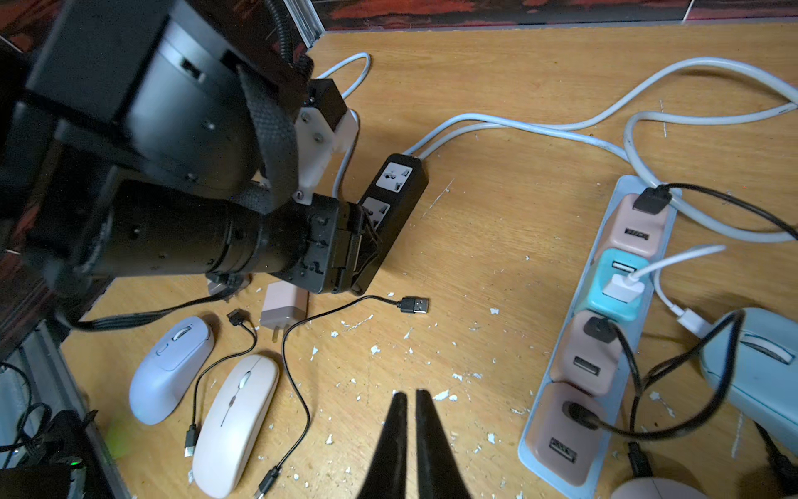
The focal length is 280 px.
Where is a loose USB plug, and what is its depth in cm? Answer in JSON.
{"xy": [414, 304], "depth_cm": 27.1}
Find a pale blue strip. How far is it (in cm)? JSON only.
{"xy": [622, 185], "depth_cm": 23.7}
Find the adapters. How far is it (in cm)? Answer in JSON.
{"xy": [581, 358], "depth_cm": 15.5}
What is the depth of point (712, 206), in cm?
23.2
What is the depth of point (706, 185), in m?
0.240
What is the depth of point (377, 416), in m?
0.242
